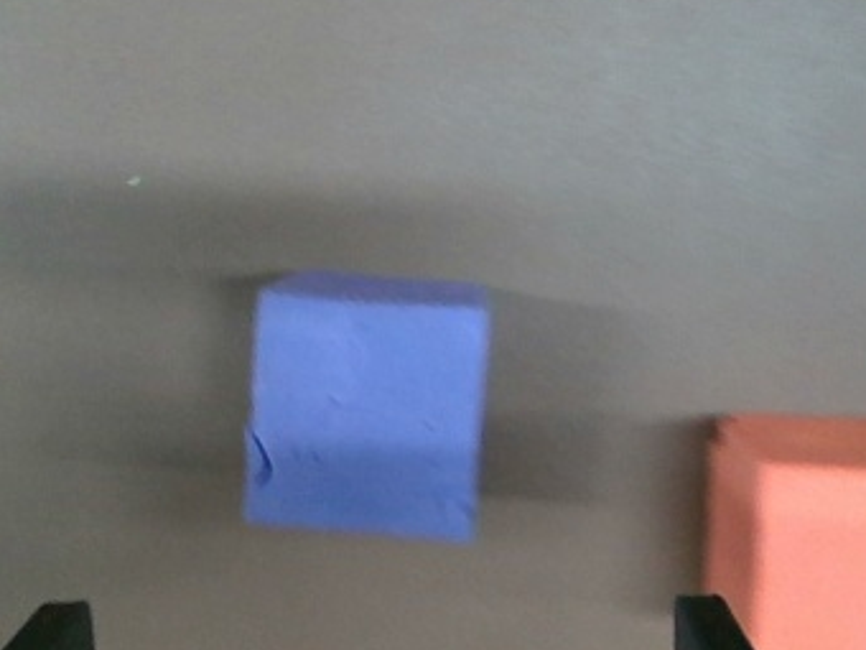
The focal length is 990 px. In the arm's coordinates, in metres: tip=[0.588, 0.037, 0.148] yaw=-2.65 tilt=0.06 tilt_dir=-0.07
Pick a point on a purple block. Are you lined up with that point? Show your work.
Purple block: at (368, 404)
Going straight down, the gripper lands at: (423, 457)
Error right in the picture ≈ -0.013 m
Error up in the picture ≈ 0.014 m
Picture right, in the arm's axes = (cos(yaw), sin(yaw)) = (cos(-2.65), sin(-2.65)) = (-0.882, -0.472)
Picture up, in the arm's axes = (-sin(yaw), cos(yaw)) = (0.472, -0.882)
Move = error right × picture right + error up × picture up = -0.013 × (-0.882, -0.472) + 0.014 × (0.472, -0.882) = (0.018, -0.006) m
Goal = tip + move = (0.588, 0.037) + (0.018, -0.006) = (0.606, 0.031) m
Length of the move = √(0.018² + (-0.006)²) = 0.019 m
Lined up (within 0.02 m)? 0.019 < 0.02, so yes
